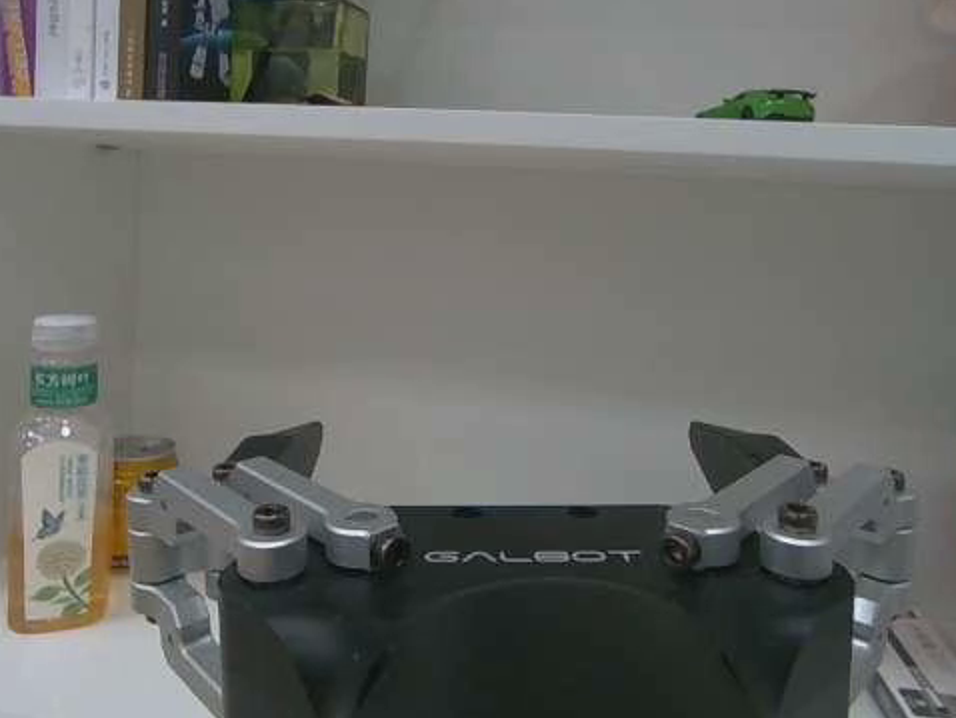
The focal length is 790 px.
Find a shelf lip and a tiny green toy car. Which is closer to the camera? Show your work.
Shelf lip: pixel (817, 151), depth ≈ 38.1 cm
Tiny green toy car: pixel (759, 105), depth ≈ 42.8 cm
Depths: 38.1 < 42.8
Closer to the camera: shelf lip
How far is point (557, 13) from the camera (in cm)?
64.0
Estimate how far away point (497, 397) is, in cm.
66.6
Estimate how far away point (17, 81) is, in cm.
55.0
